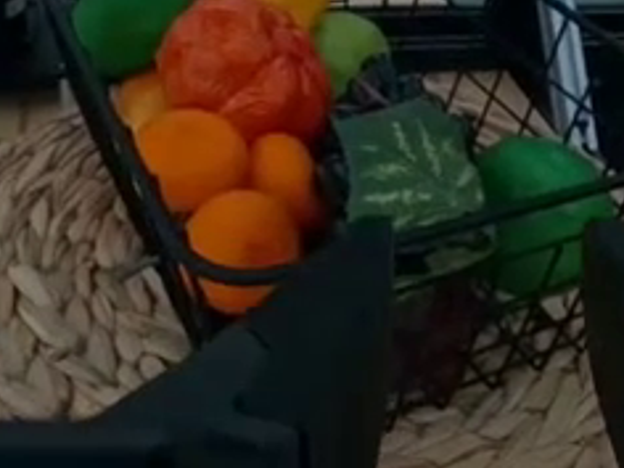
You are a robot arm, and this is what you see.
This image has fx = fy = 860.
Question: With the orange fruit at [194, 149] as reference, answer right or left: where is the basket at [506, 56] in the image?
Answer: right

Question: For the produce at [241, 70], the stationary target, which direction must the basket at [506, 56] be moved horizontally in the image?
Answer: left

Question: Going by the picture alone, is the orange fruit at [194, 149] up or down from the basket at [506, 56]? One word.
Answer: down

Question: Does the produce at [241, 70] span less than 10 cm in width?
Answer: yes

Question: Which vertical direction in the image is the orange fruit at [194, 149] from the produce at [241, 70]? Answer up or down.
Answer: down

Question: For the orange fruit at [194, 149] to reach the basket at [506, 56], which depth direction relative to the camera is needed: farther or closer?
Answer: farther

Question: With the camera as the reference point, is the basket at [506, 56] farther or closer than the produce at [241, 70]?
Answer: farther

